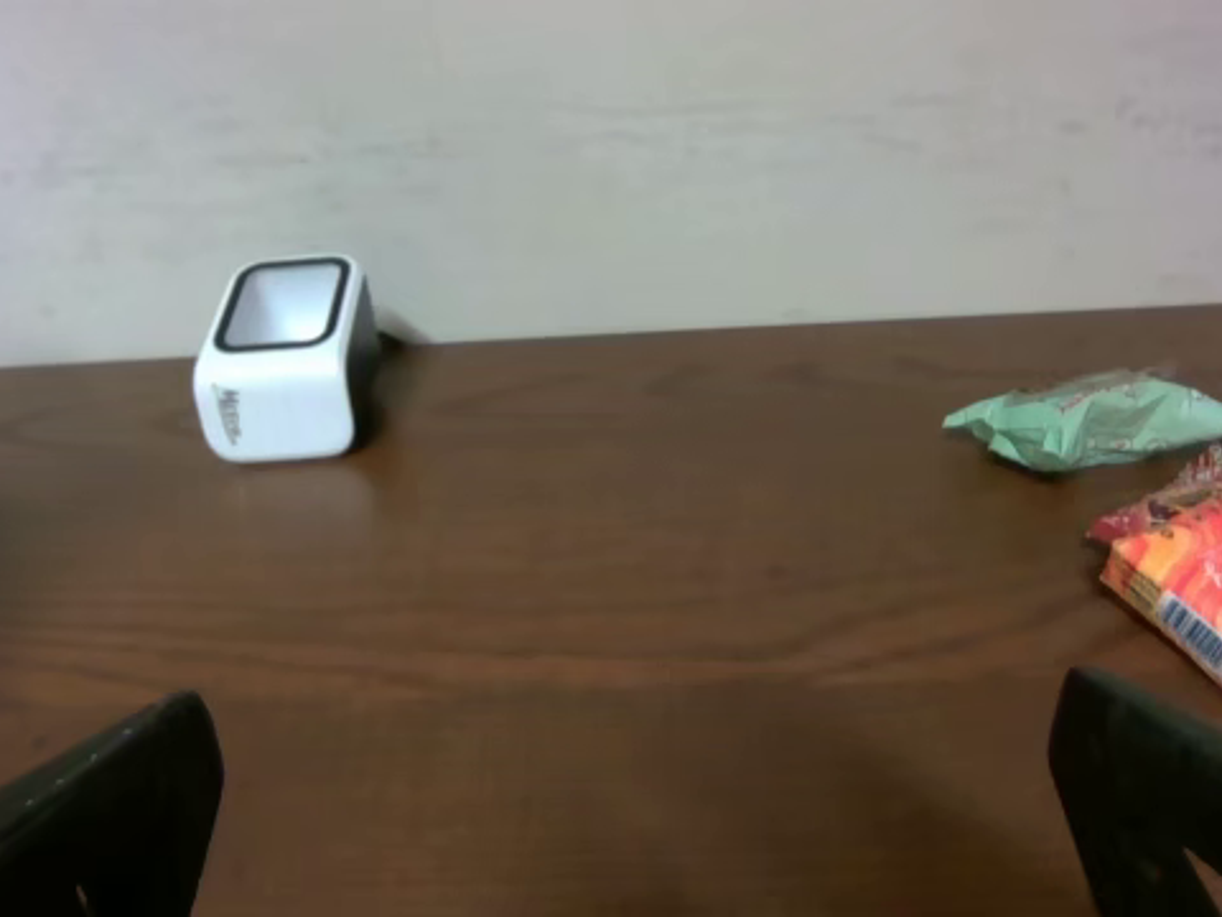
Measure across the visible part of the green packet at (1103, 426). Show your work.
True span ~ 4.5 cm
Endpoints: (1093, 375), (1111, 462)
Apparent span = sqrt((1111 - 1093)**2 + (462 - 375)**2) = 89 px
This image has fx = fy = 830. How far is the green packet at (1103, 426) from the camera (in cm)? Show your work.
Distance = focal length * true span / apparent span = 830 * 4.5 / 89 = 42.0 cm
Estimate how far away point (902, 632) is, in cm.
33.7
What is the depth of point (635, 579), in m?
0.378
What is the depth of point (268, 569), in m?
0.402
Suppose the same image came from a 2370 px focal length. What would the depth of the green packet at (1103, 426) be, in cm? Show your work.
Distance = focal length * true span / apparent span = 2370 * 4.5 / 89 = 119.8 cm
